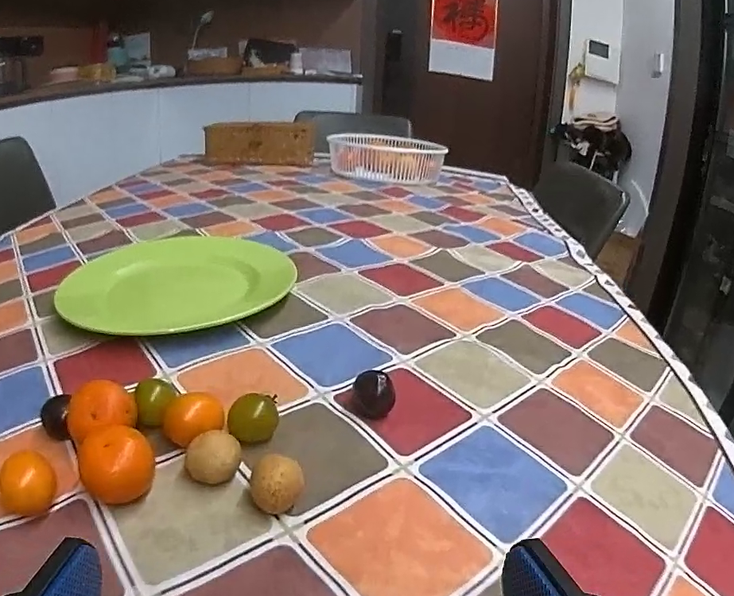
Q1. Looking at this photo, is pixel (x=334, y=388) or pixel (x=131, y=75) farther from where the picture was taken?
A1. pixel (x=131, y=75)

Q2. Who's closer to the camera, pixel (x=413, y=168) or pixel (x=582, y=366)?
A2. pixel (x=582, y=366)

Q3. need distance pixel (x=147, y=75) to pixel (x=37, y=539)
(Unit: inches) Round it. Don't use digits.
A3. ninety-three inches

Q4. How far is pixel (x=37, y=539) from where the picture was taken, in inches? Round it. Don't use digits.
A4. seven inches

Q5. In the actual world, pixel (x=413, y=168) is how far from pixel (x=582, y=366), in inches? Round it. Don't use digits.
A5. twenty-eight inches

Q6. From where this photo was taken, how far away is pixel (x=147, y=75), in inches? Round it. Don't use digits.
A6. eighty inches

